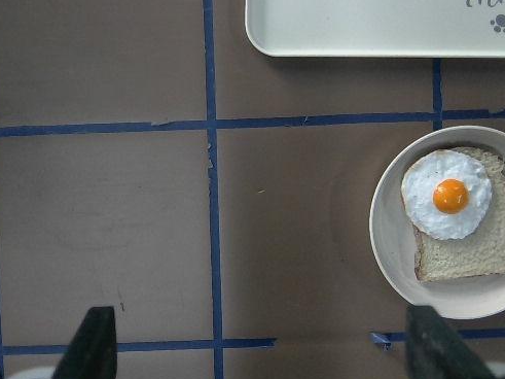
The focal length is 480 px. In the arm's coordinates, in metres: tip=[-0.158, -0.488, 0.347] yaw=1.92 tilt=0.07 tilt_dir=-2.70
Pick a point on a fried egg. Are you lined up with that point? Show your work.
Fried egg: at (446, 186)
Where the gripper would land: (233, 187)
Gap right in the image ≈ 0.213 m
Gap up in the image ≈ 0.003 m
Image right, in the arm's axes = (cos(yaw), sin(yaw)) = (cos(1.92), sin(1.92)) = (-0.342, 0.940)
Image up, in the arm's axes = (-sin(yaw), cos(yaw)) = (-0.940, -0.342)
Move = gap right · image right + gap up · image up = 0.213 · (-0.342, 0.940) + 0.003 · (-0.940, -0.342) = (-0.076, 0.199) m
Target = tip + move = (-0.158, -0.488) + (-0.076, 0.199) = (-0.234, -0.289) m
Distance to move = √((-0.076)² + 0.199²) = 0.213 m
Lined up (within 0.02 m)? 0.213 ≥ 0.02, so no
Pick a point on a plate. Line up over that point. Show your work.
Plate: at (476, 297)
Where the gripper would land: (233, 187)
Gap right in the image ≈ 0.257 m
Gap up in the image ≈ -0.117 m
Image right, in the arm's axes = (cos(yaw), sin(yaw)) = (cos(1.92), sin(1.92)) = (-0.342, 0.940)
Image up, in the arm's axes = (-sin(yaw), cos(yaw)) = (-0.940, -0.342)
Move = gap right · image right + gap up · image up = 0.257 · (-0.342, 0.940) + (-0.117) · (-0.940, -0.342) = (0.022, 0.282) m
Target = tip + move = (-0.158, -0.488) + (0.022, 0.282) = (-0.136, -0.206) m
Distance to move = √(0.022² + 0.282²) = 0.283 m
Already lined up (within 0.02 m)? 0.283 ≥ 0.02, so no
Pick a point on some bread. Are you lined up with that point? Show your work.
Bread: at (490, 250)
Where the gripper would land: (233, 187)
Gap right in the image ≈ 0.267 m
Gap up in the image ≈ -0.065 m
Image right, in the arm's axes = (cos(yaw), sin(yaw)) = (cos(1.92), sin(1.92)) = (-0.342, 0.940)
Image up, in the arm's axes = (-sin(yaw), cos(yaw)) = (-0.940, -0.342)
Move = gap right · image right + gap up · image up = 0.267 · (-0.342, 0.940) + (-0.065) · (-0.940, -0.342) = (-0.030, 0.273) m
Target = tip + move = (-0.158, -0.488) + (-0.030, 0.273) = (-0.188, -0.215) m
Distance to move = √((-0.030)² + 0.273²) = 0.275 m
Lined up (within 0.02 m)? 0.275 ≥ 0.02, so no
